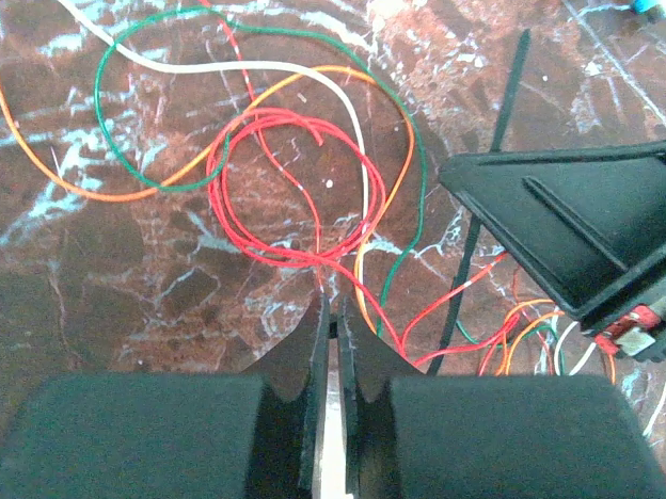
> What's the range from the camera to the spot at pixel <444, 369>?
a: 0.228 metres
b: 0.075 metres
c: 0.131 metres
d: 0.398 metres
a: 0.228 metres
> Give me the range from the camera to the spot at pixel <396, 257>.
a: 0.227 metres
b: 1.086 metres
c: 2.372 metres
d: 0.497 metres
a: 0.227 metres
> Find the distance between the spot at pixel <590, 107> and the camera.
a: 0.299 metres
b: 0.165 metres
a: 0.299 metres
